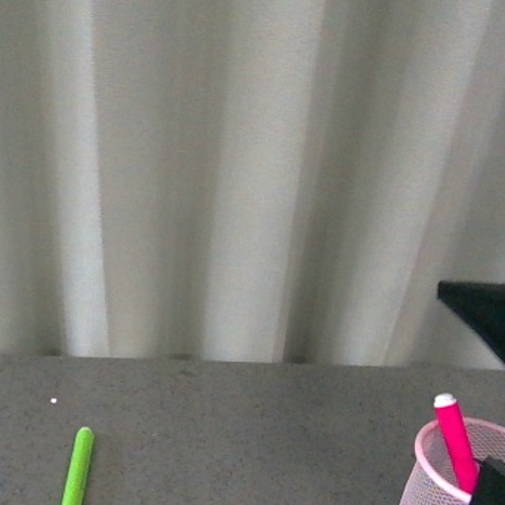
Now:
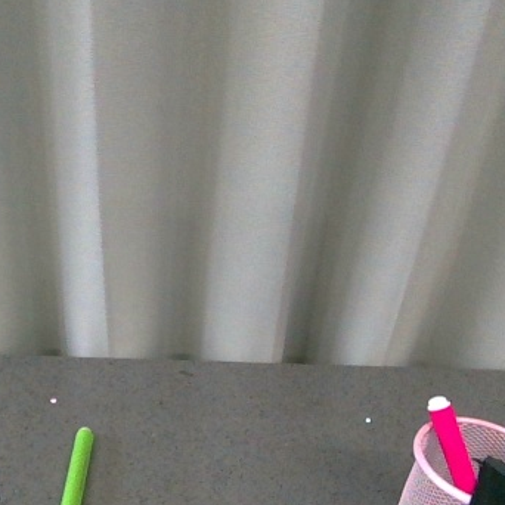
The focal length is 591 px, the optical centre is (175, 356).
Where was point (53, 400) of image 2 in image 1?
[54, 400]
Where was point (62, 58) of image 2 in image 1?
[63, 57]
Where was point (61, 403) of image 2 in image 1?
[61, 403]
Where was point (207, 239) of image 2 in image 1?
[208, 239]
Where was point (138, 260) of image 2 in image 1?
[138, 260]
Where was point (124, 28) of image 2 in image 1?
[125, 28]
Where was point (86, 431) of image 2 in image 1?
[86, 431]
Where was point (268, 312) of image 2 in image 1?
[268, 312]
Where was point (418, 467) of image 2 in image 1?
[419, 467]
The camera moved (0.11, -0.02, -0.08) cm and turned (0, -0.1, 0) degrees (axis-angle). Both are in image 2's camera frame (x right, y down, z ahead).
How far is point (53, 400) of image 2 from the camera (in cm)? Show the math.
Same point in image 1: (54, 400)
Lens distortion: small
Corrected for the turn = (54, 400) rotated by (0, 0.1, 0) degrees = (55, 400)
Disparity in x = 55 - 53 = 2 px, too small to triangulate
Estimated depth: about 58.1 cm
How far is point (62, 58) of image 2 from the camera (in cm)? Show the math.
Same point in image 1: (63, 57)
Lens distortion: small
Corrected for the turn = (63, 57) rotated by (0, 0.1, 0) degrees = (64, 57)
Disparity in x = 64 - 62 = 2 px, too small to triangulate
Estimated depth: about 48.8 cm
